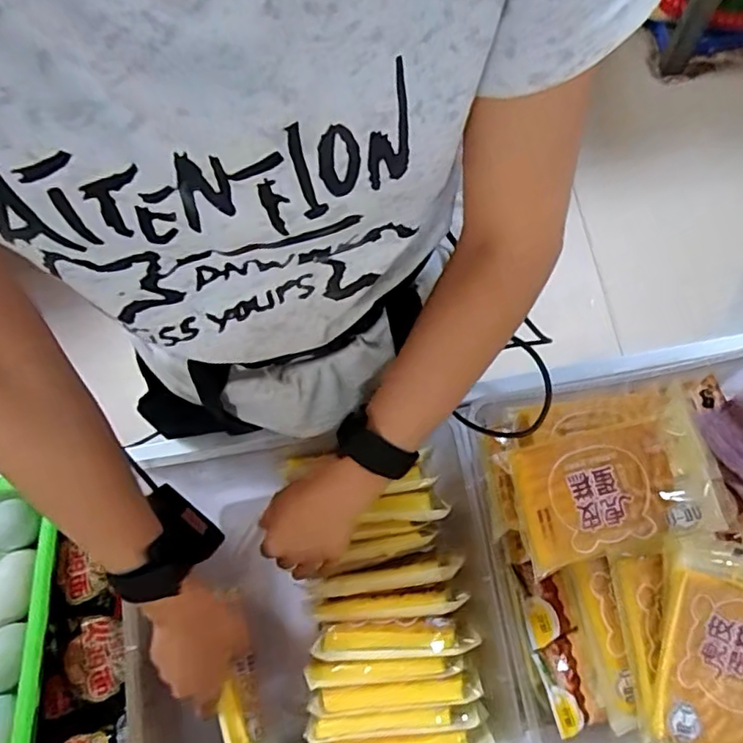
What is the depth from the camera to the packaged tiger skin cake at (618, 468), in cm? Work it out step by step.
Edge pixels: (516, 510), (714, 459)
Actual size across the view ≈ 16.1 cm
Size in the image = √((714 - 516)² + (510 - 459)²) = 204 px
Focal length ≈ 580 px
Depth = focal length × actual size / size in the image = 580 × 16.1 / 204 = 45.8 cm
